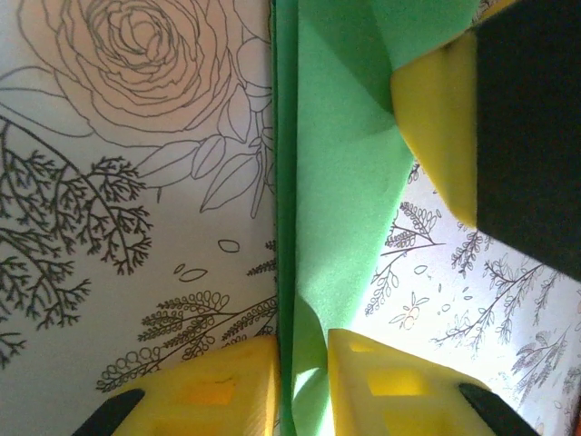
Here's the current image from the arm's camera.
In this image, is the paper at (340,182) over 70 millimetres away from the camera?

yes

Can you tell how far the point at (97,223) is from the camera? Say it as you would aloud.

sixty-eight millimetres

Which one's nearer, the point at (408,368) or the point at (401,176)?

the point at (408,368)

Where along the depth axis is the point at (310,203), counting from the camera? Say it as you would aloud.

ninety-one millimetres

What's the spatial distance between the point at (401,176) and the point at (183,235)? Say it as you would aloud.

sixty-six millimetres

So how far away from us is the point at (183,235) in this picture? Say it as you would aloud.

seventy-seven millimetres

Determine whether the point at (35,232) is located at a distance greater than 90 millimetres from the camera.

no

